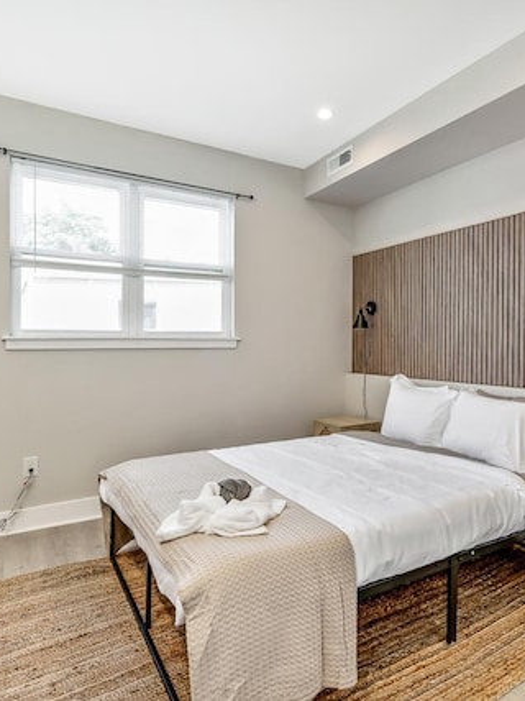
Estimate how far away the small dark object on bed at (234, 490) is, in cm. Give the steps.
Edge pixels: (219, 490), (252, 490)
Actual span ~ 13.9 cm
Span in pixels = 252 - 219 = 33 px
Focal length ~ 460 px
Depth = focal length * actual span / span in pixels = 460 * 13.9 / 33 = 193.8 cm
